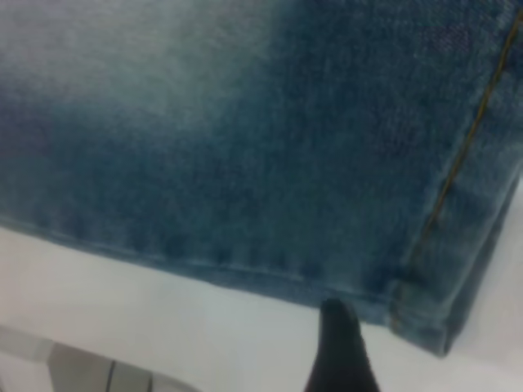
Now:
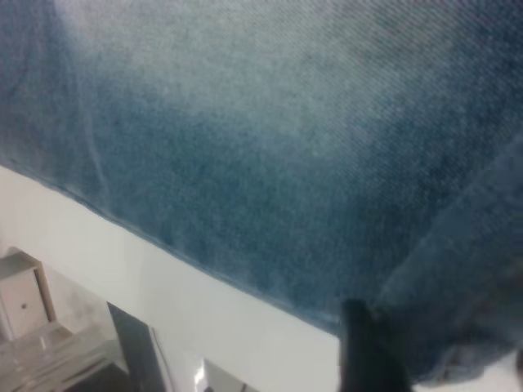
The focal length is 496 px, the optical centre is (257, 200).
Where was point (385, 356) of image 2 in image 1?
on the gripper
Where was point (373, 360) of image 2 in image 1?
on the gripper
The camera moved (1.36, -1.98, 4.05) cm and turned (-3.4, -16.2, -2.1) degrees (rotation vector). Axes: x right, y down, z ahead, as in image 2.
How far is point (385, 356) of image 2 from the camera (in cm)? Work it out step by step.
Match in image 1: it moves with the camera, so can't triangulate
Estimated depth ~ 9.6 cm
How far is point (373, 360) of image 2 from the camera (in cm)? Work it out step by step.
Match in image 1: it moves with the camera, so can't triangulate
Estimated depth ~ 9.5 cm
